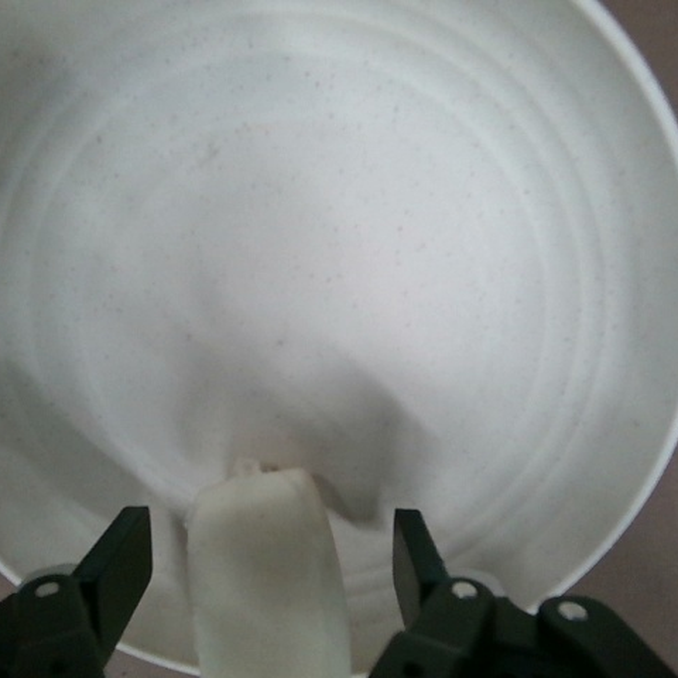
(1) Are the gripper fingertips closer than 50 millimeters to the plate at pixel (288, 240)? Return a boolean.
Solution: false
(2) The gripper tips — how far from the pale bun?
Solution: 27 millimeters
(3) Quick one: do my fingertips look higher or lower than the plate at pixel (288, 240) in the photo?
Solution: lower
